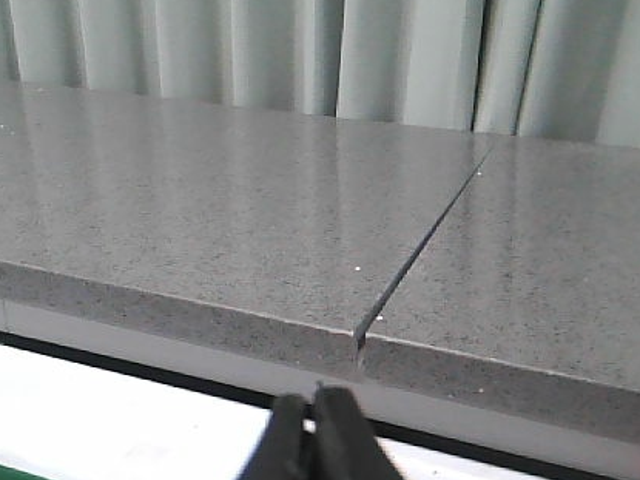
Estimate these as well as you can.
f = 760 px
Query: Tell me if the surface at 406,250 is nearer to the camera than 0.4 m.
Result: nope
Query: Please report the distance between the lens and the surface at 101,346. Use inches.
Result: 27 in
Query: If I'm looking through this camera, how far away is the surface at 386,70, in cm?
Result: 118 cm
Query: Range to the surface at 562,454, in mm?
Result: 570 mm
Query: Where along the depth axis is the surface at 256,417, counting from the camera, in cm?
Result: 64 cm
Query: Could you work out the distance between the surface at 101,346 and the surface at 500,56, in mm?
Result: 691 mm
